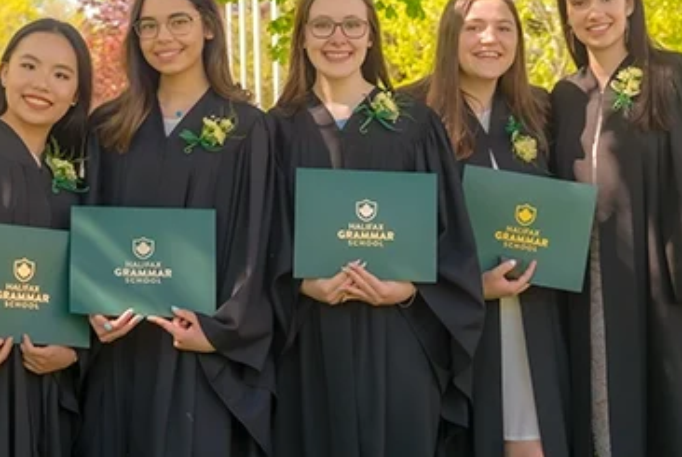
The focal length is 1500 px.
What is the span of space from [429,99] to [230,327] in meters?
1.04

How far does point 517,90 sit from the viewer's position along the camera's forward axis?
494cm

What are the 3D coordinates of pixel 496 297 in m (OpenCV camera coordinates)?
(0.49, 0.22, 4.73)

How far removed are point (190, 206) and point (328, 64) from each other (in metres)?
0.61

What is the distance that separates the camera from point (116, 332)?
439 cm

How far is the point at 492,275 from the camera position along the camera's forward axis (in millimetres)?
4691

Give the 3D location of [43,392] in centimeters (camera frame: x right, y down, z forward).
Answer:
(-88, 49, 447)

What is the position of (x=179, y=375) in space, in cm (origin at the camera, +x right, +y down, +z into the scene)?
(-48, 44, 450)

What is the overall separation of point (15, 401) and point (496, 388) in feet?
4.95

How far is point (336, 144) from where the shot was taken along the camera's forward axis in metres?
4.67

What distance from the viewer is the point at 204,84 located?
15.3 ft

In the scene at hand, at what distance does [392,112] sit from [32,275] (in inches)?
47.1

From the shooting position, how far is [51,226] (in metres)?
4.49

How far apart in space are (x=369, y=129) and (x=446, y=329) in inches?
26.0

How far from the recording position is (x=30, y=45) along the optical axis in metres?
4.52

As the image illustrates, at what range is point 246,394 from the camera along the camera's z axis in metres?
4.54

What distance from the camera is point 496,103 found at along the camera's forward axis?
16.2ft

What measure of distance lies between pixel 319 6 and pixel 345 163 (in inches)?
19.2
